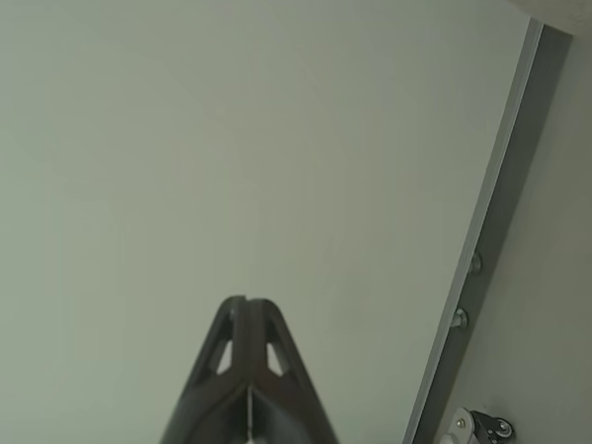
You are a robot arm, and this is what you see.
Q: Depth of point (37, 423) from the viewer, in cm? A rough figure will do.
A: 74
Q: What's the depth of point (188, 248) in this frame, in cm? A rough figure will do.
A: 68
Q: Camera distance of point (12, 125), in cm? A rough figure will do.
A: 56
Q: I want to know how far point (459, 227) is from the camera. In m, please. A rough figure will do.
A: 0.74
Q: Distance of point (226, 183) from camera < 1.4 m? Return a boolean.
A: true
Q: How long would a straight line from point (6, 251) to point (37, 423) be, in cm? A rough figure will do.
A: 33
